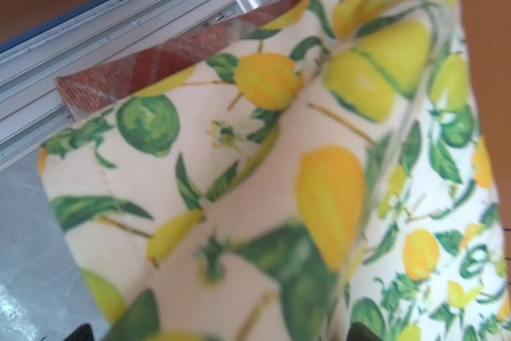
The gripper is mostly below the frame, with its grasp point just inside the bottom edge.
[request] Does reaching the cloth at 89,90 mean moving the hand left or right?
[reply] left
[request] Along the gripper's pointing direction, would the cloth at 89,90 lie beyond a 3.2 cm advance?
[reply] Yes
